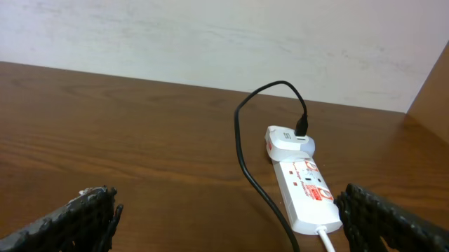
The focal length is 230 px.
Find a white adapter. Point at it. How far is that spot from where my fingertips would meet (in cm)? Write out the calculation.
Where the fingertips would meet: pixel (221, 208), depth: about 9.5 cm
White adapter: pixel (312, 210), depth: about 27.2 cm
Ahead = object depth - fingertip depth = 27.2 - 9.5 = 17.7 cm
Right of the fingertips: about 10.8 cm
Down from the fingertips: about 6.8 cm
Straight-line distance = sqrt(ahead^2 + right^2 + down^2) = sqrt(17.7^2 + 10.8^2 + 6.8^2) = 21.8 cm
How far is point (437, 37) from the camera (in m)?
0.53
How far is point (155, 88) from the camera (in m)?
0.57
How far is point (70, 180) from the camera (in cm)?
29.5
